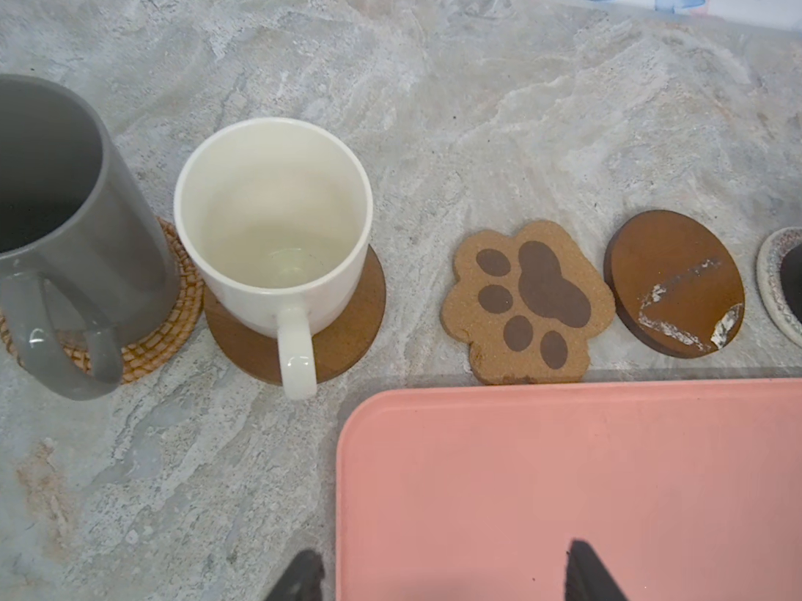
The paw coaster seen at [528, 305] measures 11.9 cm across.
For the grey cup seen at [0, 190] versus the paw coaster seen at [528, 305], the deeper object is the paw coaster.
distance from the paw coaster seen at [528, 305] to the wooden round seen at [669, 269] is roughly 11.3 cm
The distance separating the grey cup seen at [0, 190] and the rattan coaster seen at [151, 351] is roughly 9.9 cm.
